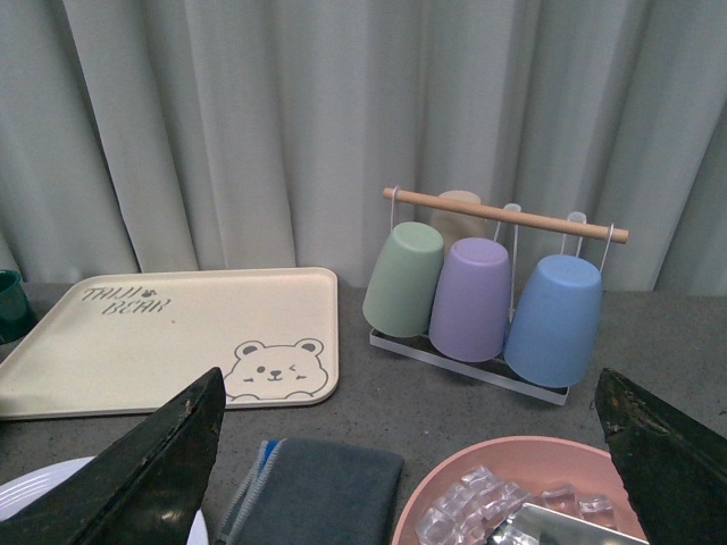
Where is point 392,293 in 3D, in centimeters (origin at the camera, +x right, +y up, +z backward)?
(2.9, -1.6, -45.8)

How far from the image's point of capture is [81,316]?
605 mm

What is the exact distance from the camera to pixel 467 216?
49.4 centimetres

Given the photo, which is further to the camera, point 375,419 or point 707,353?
point 707,353

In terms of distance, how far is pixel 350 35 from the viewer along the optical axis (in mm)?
501

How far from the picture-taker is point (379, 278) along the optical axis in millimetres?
467

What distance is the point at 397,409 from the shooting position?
46.6 centimetres

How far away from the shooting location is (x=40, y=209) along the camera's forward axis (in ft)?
2.005

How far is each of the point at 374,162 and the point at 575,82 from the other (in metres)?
0.262

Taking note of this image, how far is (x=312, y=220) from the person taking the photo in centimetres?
63.2

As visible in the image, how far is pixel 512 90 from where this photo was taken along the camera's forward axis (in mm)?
540

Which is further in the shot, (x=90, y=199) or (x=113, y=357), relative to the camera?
(x=90, y=199)

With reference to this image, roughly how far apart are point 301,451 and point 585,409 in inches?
11.53

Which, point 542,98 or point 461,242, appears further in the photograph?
point 542,98

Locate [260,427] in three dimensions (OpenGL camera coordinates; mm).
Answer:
(-102, -148, -446)

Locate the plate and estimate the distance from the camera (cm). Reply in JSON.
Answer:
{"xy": [25, 491], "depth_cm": 36.4}

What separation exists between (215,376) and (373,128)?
500mm

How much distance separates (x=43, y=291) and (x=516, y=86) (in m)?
0.716
